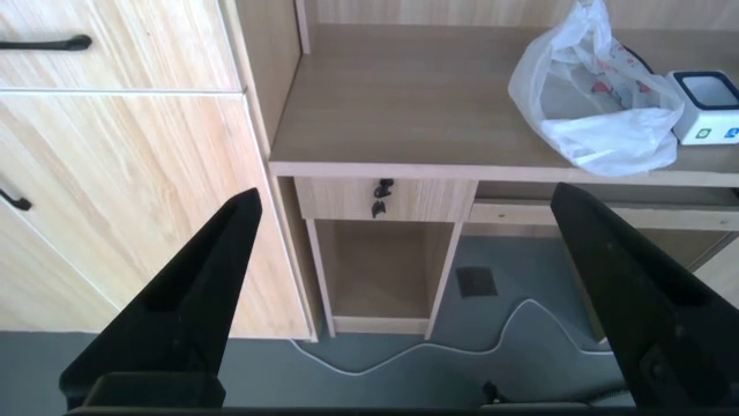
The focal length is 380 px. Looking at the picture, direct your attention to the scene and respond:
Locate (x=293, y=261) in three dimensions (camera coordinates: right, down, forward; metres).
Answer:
(-0.142, 0.091, 0.742)

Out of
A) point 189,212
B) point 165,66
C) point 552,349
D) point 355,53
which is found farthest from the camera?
point 552,349

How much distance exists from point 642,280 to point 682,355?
0.017m

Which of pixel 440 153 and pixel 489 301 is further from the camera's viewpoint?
pixel 489 301

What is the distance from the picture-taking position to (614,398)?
39.01 inches

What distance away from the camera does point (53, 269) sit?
767 mm

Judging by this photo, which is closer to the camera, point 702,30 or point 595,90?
point 595,90

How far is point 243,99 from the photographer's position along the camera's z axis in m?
0.473

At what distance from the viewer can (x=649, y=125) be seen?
18.87 inches

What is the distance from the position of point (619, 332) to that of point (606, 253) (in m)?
0.020

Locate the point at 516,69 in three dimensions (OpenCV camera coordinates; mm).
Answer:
(248, -241, 627)

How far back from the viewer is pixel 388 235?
3.776 ft

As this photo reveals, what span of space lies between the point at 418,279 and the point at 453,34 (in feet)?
2.033

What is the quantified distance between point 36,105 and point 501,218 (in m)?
0.687

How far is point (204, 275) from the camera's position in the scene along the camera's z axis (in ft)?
0.306

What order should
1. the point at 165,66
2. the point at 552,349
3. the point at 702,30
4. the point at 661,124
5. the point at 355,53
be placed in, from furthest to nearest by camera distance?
1. the point at 552,349
2. the point at 702,30
3. the point at 355,53
4. the point at 661,124
5. the point at 165,66

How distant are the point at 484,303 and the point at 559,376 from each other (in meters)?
0.263

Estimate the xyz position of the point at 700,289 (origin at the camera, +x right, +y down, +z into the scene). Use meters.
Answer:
(0.072, 0.016, 0.082)

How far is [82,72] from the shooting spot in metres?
0.447

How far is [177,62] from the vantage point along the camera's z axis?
0.437m

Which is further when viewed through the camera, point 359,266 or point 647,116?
point 359,266

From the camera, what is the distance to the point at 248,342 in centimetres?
106.0

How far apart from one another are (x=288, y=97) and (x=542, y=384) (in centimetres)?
94.5
